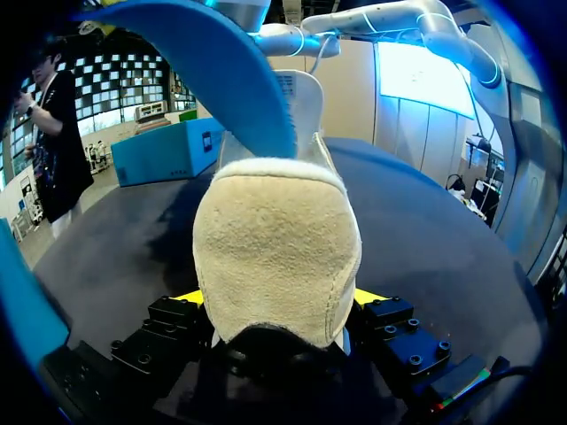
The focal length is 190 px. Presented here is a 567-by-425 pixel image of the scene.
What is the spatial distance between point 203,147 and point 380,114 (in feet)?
6.838

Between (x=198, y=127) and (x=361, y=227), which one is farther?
(x=198, y=127)

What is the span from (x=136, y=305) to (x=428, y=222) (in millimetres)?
389

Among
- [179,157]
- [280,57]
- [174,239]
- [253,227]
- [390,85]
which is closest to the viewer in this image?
[253,227]

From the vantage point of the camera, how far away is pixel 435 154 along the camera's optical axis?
1.791 meters

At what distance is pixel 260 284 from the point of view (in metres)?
0.065

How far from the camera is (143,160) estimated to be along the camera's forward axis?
38.0cm

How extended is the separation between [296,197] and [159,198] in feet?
1.203

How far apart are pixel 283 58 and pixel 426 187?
7.399 ft

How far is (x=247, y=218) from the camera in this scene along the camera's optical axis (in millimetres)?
63

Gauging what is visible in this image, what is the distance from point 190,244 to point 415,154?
2.633 m

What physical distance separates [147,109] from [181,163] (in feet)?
11.870

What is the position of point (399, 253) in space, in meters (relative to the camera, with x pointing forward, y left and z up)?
(0.180, -0.133, -0.042)

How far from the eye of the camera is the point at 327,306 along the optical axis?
0.216 feet

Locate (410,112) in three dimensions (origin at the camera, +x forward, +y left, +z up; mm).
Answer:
(1607, -1561, 1273)

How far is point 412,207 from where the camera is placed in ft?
0.878

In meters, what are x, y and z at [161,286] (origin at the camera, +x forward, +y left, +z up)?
(0.147, 0.118, -0.068)

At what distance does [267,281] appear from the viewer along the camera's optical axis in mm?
65

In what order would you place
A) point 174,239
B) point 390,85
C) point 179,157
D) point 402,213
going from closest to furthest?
1. point 174,239
2. point 402,213
3. point 179,157
4. point 390,85

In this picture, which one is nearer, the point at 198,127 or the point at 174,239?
the point at 174,239

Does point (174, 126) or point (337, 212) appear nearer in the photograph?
point (337, 212)

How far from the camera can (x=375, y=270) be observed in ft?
0.535

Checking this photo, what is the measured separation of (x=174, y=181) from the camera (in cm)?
40.9
